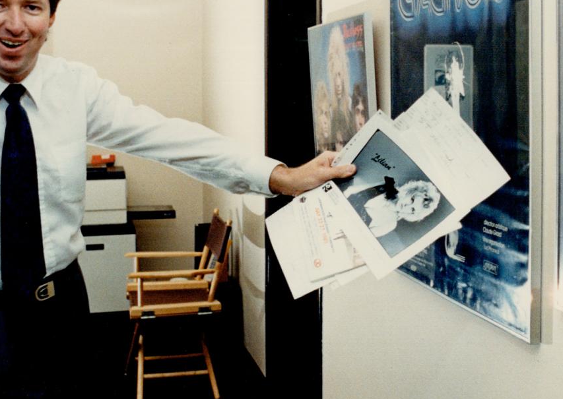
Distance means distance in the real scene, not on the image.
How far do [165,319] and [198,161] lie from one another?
2155 millimetres

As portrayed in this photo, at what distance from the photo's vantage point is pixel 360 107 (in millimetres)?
2401

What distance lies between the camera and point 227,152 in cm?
179

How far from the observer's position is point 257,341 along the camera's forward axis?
4.20 metres

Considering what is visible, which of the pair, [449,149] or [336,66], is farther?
[336,66]

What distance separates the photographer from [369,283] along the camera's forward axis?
250cm

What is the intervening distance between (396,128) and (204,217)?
467 centimetres

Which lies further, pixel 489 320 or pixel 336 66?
pixel 336 66

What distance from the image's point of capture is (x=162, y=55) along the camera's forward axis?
5904 mm

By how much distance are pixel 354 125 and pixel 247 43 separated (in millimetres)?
1939

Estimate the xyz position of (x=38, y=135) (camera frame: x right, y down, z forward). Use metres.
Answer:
(-0.53, -0.14, 1.61)

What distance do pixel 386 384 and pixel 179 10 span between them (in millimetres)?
4267

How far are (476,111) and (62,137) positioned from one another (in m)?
0.95

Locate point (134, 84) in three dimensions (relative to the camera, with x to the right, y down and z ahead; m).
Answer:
(-1.16, -0.91, 5.87)

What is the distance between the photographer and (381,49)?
7.48ft

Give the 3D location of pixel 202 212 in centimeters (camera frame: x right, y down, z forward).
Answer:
(-64, 10, 607)

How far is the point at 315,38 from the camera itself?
108 inches

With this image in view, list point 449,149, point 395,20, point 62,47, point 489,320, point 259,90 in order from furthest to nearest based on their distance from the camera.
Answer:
1. point 62,47
2. point 259,90
3. point 395,20
4. point 489,320
5. point 449,149

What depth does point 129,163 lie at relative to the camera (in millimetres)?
5941

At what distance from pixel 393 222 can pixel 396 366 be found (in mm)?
977

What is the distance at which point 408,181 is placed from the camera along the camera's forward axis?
1.44 m

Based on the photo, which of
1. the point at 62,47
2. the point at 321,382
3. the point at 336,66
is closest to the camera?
the point at 336,66

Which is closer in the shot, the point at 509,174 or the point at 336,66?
the point at 509,174
